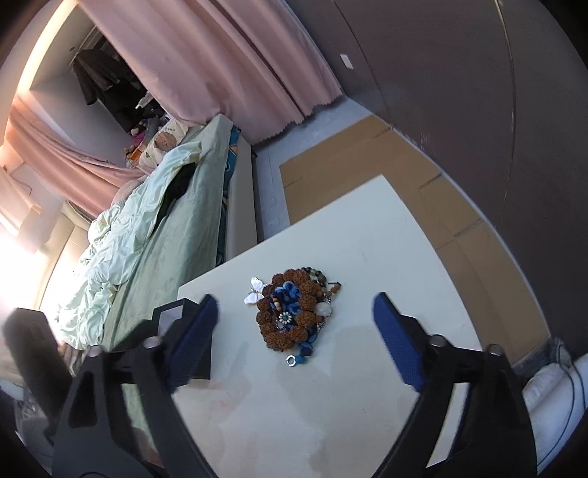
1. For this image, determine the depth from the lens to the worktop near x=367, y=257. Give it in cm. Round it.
25
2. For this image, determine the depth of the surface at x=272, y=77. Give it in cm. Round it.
122
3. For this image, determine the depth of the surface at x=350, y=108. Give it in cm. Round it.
137
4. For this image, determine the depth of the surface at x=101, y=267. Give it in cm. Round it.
71
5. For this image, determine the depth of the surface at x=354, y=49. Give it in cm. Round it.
76
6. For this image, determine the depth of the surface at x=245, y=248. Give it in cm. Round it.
82
